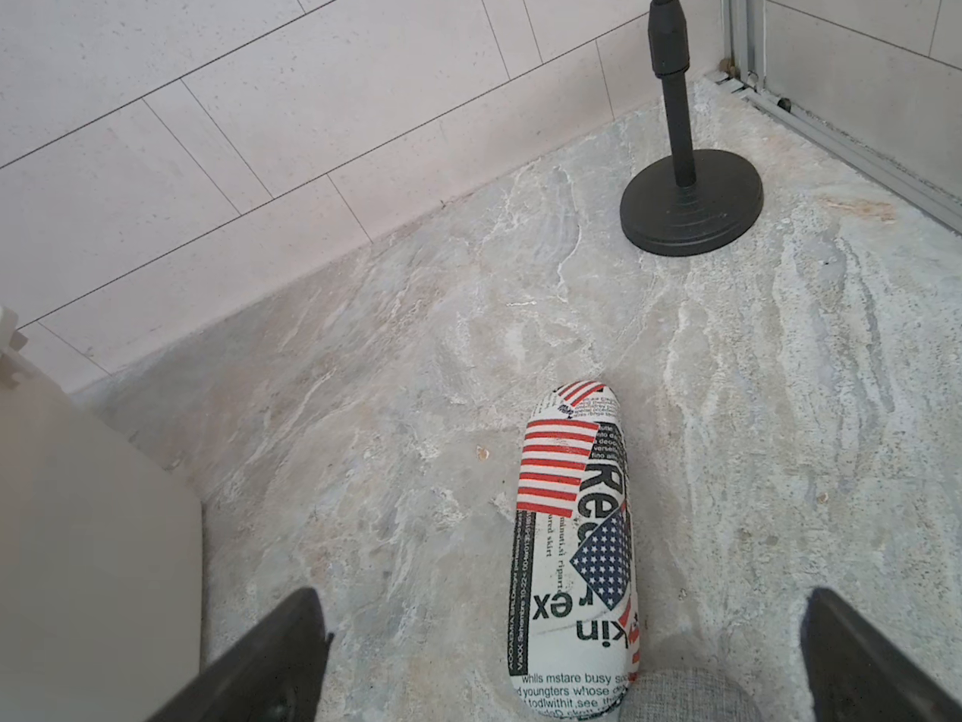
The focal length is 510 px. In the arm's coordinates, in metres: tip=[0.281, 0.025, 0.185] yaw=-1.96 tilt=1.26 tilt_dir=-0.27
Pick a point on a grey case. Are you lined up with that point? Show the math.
Grey case: pixel (686, 711)
Going straight down, the gripper lands: below the picture
Offset right in the picture ≈ 0.001 m
Offset up in the picture ≈ 0.008 m
Picture right, in the arm's axes = (cos(yaw), sin(yaw)) = (cos(-1.96), sin(-1.96)) = (-0.379, -0.925)
Picture up, in the arm's axes = (-sin(yaw), cos(yaw)) = (0.925, -0.379)
Move = offset right × picture right + offset up × picture up = 0.001 × (-0.379, -0.925) + 0.008 × (0.925, -0.379) = (0.007, -0.004) m
Target = tip + move = (0.281, 0.025) + (0.007, -0.004) = (0.288, 0.021) m
Distance to move = √(0.007² + (-0.004)²) = 0.008 m
Lined up (within 0.02 m)? 0.008 < 0.02, so yes
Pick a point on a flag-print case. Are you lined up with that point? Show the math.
Flag-print case: pixel (576, 544)
Going straight down, the gripper lands: below the picture
Offset right in the picture ≈ -0.039 m
Offset up in the picture ≈ 0.069 m
Picture right, in the arm's axes = (cos(yaw), sin(yaw)) = (cos(-1.96), sin(-1.96)) = (-0.379, -0.925)
Picture up, in the arm's axes = (-sin(yaw), cos(yaw)) = (0.925, -0.379)
Move = offset right × picture right + offset up × picture up = -0.039 × (-0.379, -0.925) + 0.069 × (0.925, -0.379) = (0.079, 0.010) m
Target = tip + move = (0.281, 0.025) + (0.079, 0.010) = (0.360, 0.035) m
Distance to move = √(0.079² + 0.010²) = 0.080 m
Lined up (within 0.02 m)? 0.080 ≥ 0.02, so no
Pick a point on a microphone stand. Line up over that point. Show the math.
Microphone stand: pixel (689, 207)
Going straight down, the gripper lands: below the picture
Offset right in the picture ≈ 0.053 m
Offset up in the picture ≈ 0.309 m
Picture right, in the arm's axes = (cos(yaw), sin(yaw)) = (cos(-1.96), sin(-1.96)) = (-0.379, -0.925)
Picture up, in the arm's axes = (-sin(yaw), cos(yaw)) = (0.925, -0.379)
Move = offset right × picture right + offset up × picture up = 0.053 × (-0.379, -0.925) + 0.309 × (0.925, -0.379) = (0.266, -0.166) m
Target = tip + move = (0.281, 0.025) + (0.266, -0.166) = (0.547, -0.141) m
Distance to move = √(0.266² + (-0.166)²) = 0.314 m
Lined up before moving (within 0.02 m)? 0.314 ≥ 0.02, so no
